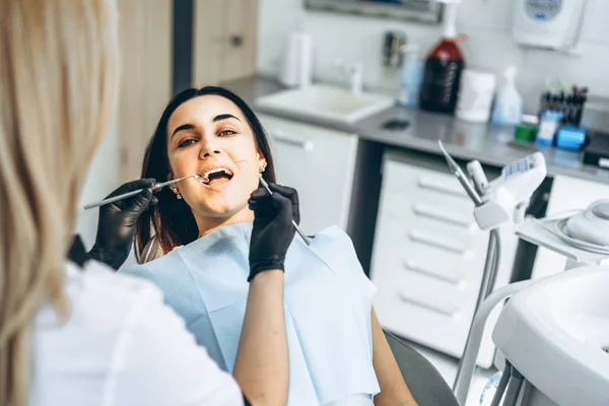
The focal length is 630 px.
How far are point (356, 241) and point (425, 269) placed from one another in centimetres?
32

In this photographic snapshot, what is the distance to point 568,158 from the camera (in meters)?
2.16

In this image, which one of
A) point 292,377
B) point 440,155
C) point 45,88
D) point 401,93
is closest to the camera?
point 45,88

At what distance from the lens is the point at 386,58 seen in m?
2.82

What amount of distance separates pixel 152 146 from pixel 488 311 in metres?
0.75

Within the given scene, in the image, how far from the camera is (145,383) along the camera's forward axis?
713 millimetres

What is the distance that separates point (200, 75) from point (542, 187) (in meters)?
1.76

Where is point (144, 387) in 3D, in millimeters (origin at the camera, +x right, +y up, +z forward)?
(-180, -207, 714)

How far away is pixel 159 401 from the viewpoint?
0.74 metres

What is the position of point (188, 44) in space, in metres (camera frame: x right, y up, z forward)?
(-0.56, 0.77, 3.08)

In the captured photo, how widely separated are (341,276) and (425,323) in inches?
49.0

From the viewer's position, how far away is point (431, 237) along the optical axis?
7.54 ft

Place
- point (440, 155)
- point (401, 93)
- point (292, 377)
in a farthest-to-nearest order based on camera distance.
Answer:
point (401, 93) → point (440, 155) → point (292, 377)

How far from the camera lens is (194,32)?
3.05m

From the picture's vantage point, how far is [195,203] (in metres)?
1.24

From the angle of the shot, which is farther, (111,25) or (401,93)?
(401,93)

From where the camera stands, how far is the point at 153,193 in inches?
48.6

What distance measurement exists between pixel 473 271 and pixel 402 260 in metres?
0.27

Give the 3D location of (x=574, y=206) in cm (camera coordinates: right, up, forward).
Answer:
(87, -1, 204)

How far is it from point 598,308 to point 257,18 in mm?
2368

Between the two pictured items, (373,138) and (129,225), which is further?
(373,138)

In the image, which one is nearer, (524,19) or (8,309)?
(8,309)

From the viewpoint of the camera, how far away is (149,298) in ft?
2.39
